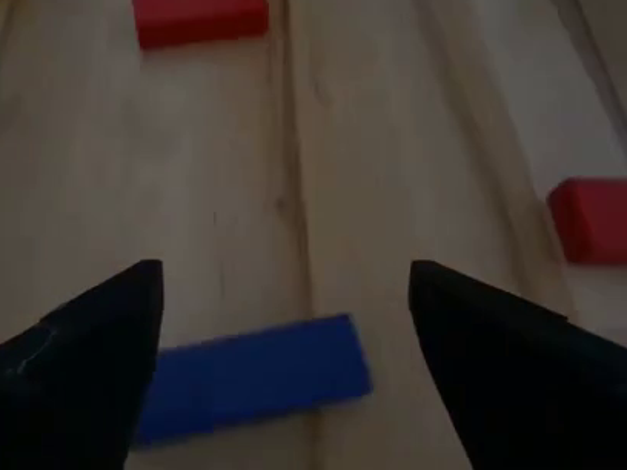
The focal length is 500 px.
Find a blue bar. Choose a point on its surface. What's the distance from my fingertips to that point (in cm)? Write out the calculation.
Where the fingertips would meet: at (291, 281), depth: about 10.9 cm
Blue bar: at (254, 375), depth: about 15.1 cm
Ahead = object depth - fingertip depth = 15.1 - 10.9 = 4.2 cm
Right of the fingertips: about -0.7 cm
Down from the fingertips: about 3.6 cm
Distance = sqrt(ahead^2 + right^2 + down^2) = sqrt(4.2^2 + (-0.7)^2 + 3.6^2) = 5.6 cm
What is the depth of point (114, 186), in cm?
20.1
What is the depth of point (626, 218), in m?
0.179
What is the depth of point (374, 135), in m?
0.214
